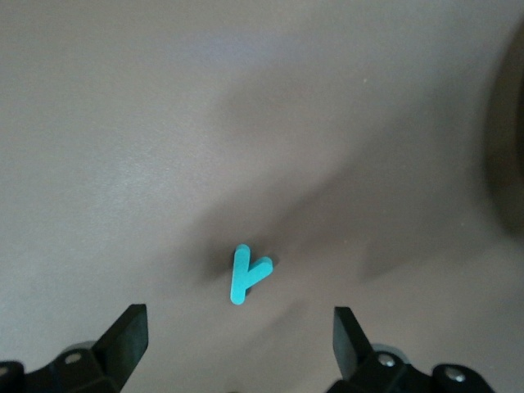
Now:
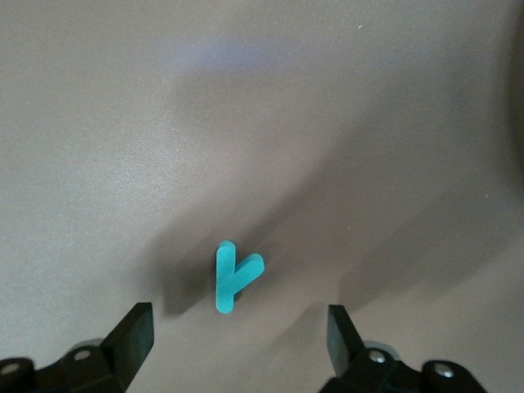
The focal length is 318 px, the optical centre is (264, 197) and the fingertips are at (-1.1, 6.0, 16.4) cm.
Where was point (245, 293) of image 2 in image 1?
[255, 288]
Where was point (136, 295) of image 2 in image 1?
[165, 284]
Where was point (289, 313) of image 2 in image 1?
[290, 307]
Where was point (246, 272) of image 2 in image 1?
[257, 271]
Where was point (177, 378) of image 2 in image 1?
[191, 357]
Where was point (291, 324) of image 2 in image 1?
[291, 317]
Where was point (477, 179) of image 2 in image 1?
[455, 208]
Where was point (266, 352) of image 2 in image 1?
[266, 336]
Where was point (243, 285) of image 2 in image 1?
[254, 282]
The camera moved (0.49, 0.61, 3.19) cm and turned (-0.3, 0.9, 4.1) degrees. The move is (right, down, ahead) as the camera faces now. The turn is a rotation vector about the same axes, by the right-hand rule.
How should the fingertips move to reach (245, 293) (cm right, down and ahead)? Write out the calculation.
In image 1: (255, 288)
Lens distortion: small
With the camera's turn undone = (255, 288) rotated by (0.3, -0.9, -4.1) degrees = (256, 287)
Shift in x = 256 − 245 = 11 px
Pixels from centre = 256 − 264 = -8 px
Depth = (focal length × move right − pixels from centre × move ahead) / shift = (318 × 0.49 − (-8) × 3.19) / 11 = (155.82 − (-25.52)) / 11 = 181.34 / 11 = 16.5 cm
Right of the camera = (x − centre x) × depth / focal length = (245 − 264) × 16.5 / 318 = -1.0 cm
Down from the camera = (y − centre y) × depth / focal length = (293 − 197) × 16.5 / 318 = 5.0 cm
From the fingertips = (right, down, depth) − fingertips = (-1.0, 5.0, 16.5) − (-1.1, 6.0, 16.4) = (0.1, -1.0, 0.1) cm
If I closed now, would that point be between the fingertips? yes
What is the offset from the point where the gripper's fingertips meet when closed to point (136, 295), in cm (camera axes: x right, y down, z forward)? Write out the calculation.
In image 1: (165, 284)
Lens distortion: small
With the camera's turn undone = (165, 284) rotated by (0.3, -0.9, -4.1) degrees = (166, 290)
Shift in x = 166 − 136 = 30 px
Pixels from centre = 166 − 264 = -98 px
Depth = (focal length × move right − pixels from centre × move ahead) / shift = (318 × 0.49 − (-98) × 3.19) / 30 = (155.82 − (-312.62)) / 30 = 468.44 / 30 = 15.6 cm
Right of the camera = (x − centre x) × depth / focal length = (136 − 264) × 15.6 / 318 = -6.3 cm
Down from the camera = (y − centre y) × depth / focal length = (295 − 197) × 15.6 / 318 = 4.8 cm
From the fingertips = (right, down, depth) − fingertips = (-6.3, 4.8, 15.6) − (-1.1, 6.0, 16.4) = (-5.2, -1.2, -0.8) cm
If I closed now, would that point be between the fingertips? no
